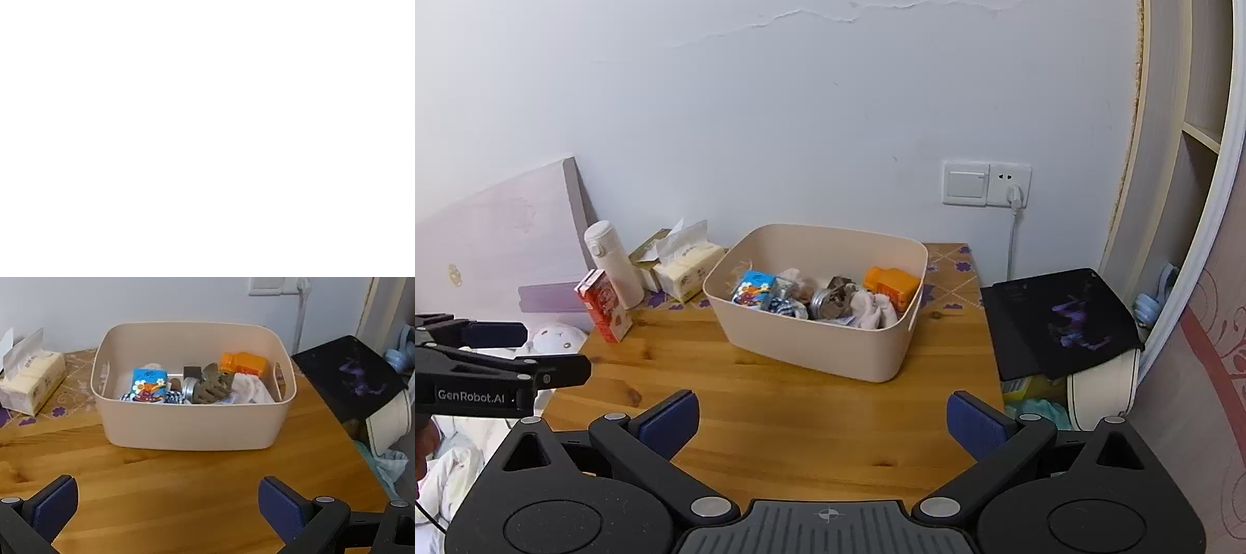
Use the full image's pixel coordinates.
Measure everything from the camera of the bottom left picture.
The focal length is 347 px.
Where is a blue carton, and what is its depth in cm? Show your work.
Location: (150, 384)
Endpoints: (132, 384), (166, 387)
Size in the image = √((166 - 132)² + (387 - 384)²) = 34 px
Physical size ≈ 4.7 cm
Distance = focal length · physical size / size in the image = 347 · 4.7 / 34 = 48.0 cm
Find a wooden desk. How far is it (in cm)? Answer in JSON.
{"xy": [170, 503], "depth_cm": 47.5}
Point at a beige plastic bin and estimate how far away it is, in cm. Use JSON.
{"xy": [193, 429], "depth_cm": 48.9}
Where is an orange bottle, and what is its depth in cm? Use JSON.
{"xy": [244, 364], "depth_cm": 59.6}
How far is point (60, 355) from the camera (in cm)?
62.8
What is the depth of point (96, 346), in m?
0.750
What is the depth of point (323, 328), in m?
0.890
